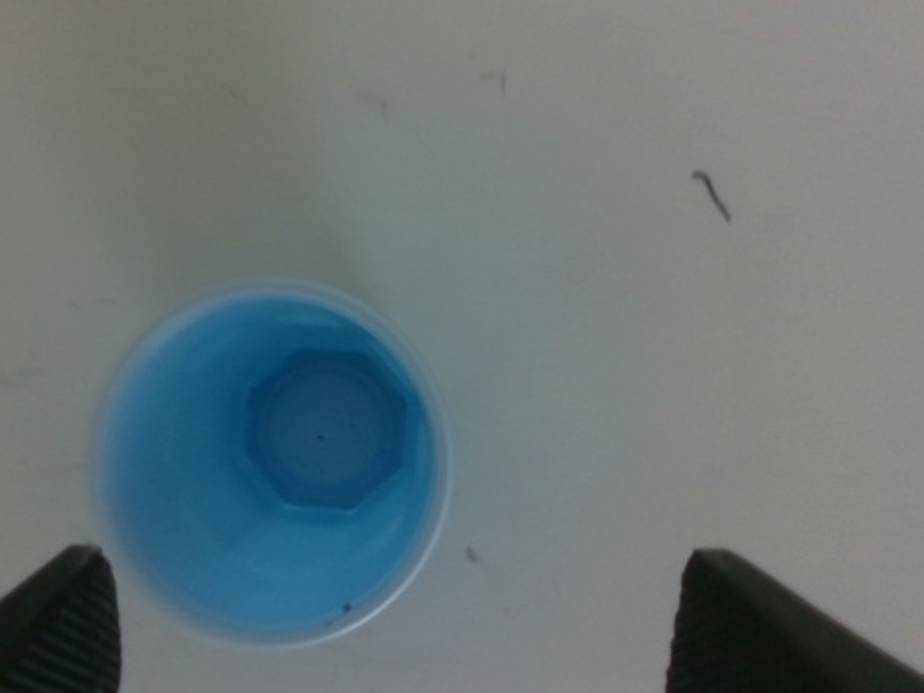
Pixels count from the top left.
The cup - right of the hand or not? No.
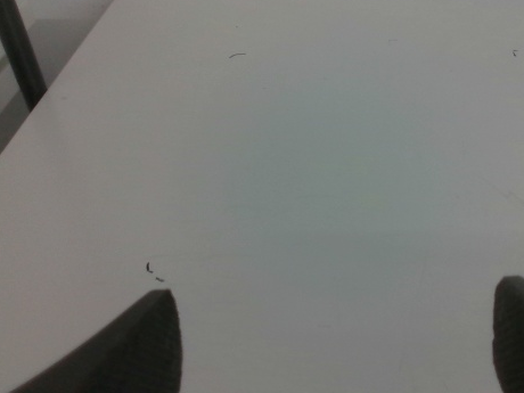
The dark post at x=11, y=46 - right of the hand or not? No.
